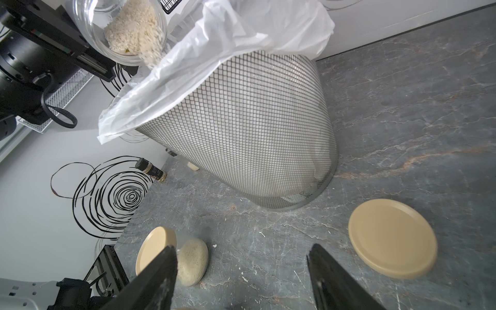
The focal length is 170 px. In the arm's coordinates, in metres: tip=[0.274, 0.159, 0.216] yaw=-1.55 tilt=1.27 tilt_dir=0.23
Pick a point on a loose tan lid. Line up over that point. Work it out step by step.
Loose tan lid: at (391, 239)
Going straight down, the gripper lands at: (336, 295)
Offset right in the picture ~ 0.082 m
Offset up in the picture ~ 0.043 m
Picture right, in the arm's axes = (cos(yaw), sin(yaw)) = (cos(-1.55), sin(-1.55)) = (0.021, -1.000)
Picture up, in the arm's axes = (-sin(yaw), cos(yaw)) = (1.000, 0.021)
Move = offset right * picture right + offset up * picture up = 0.082 * (0.021, -1.000) + 0.043 * (1.000, 0.021) = (0.045, -0.081) m
Target = tip + move = (0.274, 0.159) + (0.045, -0.081) = (0.319, 0.078) m
Distance to move = sqrt(0.045**2 + (-0.081)**2) = 0.093 m
Lined up to begin with (within 0.02 m)? 0.093 >= 0.02, so no
